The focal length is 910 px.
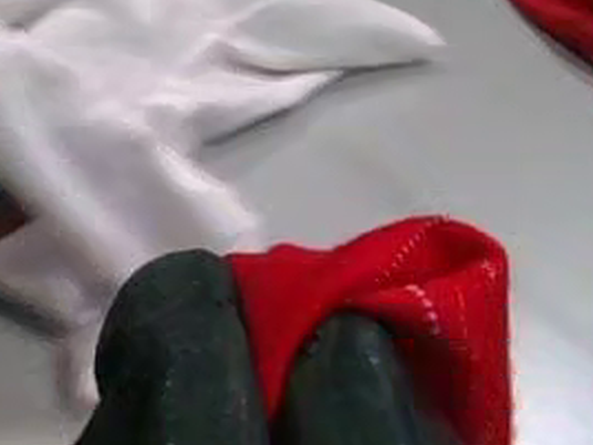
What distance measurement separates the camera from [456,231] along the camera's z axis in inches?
3.51

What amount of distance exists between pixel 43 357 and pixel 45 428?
27 mm

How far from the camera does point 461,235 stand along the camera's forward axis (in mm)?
89

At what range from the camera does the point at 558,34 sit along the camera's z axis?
58.2 cm

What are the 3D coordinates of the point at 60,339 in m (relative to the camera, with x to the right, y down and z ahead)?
(-0.072, 0.036, 0.271)

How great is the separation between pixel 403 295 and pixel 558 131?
0.416 metres

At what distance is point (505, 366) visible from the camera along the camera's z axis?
85mm

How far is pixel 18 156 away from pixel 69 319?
0.054 meters

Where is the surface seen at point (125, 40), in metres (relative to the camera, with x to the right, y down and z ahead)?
(-0.067, -0.071, 0.351)

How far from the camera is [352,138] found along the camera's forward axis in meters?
0.427

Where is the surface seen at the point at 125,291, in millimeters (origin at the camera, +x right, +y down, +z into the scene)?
(-16, 6, 82)

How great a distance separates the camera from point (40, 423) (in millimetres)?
244

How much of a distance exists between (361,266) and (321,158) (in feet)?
1.064

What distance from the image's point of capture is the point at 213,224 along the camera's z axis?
25.1 centimetres

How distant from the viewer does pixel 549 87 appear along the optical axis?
521mm

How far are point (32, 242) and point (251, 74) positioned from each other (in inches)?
7.84

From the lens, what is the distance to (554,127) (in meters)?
0.479
